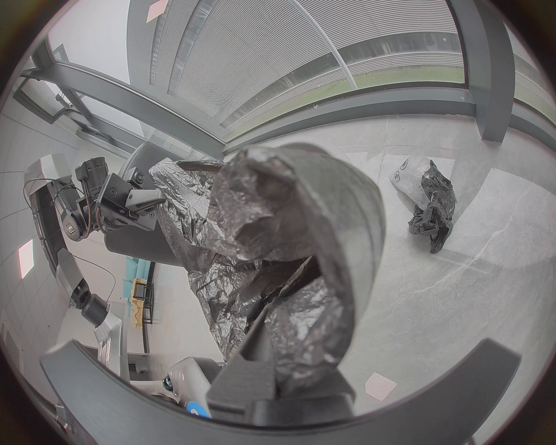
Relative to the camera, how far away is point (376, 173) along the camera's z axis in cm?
31.4

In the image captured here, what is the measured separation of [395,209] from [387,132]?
223 mm

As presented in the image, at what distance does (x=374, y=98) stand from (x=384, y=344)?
60.2 cm

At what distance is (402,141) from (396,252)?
0.272 metres

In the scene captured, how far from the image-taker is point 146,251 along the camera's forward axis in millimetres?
290

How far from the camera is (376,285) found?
0.253m

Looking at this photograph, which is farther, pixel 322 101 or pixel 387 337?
pixel 322 101

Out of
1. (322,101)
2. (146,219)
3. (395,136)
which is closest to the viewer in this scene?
(146,219)

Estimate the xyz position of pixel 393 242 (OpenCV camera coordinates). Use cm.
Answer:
(23.2, 3.7, 25.5)

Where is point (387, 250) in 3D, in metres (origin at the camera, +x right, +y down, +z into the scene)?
(0.220, 0.054, 0.259)

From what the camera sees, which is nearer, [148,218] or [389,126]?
[148,218]

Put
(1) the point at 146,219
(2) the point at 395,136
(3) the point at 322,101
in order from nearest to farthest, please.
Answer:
(1) the point at 146,219 < (2) the point at 395,136 < (3) the point at 322,101

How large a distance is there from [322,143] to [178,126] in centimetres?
105.0

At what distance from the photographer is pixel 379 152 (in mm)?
316

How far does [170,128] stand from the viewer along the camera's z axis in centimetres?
82.6

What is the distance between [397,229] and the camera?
0.838ft

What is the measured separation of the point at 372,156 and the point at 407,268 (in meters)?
0.278

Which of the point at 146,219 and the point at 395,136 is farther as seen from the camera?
the point at 395,136

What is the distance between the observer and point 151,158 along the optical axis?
26.3 cm

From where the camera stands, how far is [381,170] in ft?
1.000

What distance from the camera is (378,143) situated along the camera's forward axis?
1.055ft

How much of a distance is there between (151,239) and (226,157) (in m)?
1.018

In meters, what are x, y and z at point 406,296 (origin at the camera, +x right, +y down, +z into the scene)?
(0.235, 0.133, 0.206)
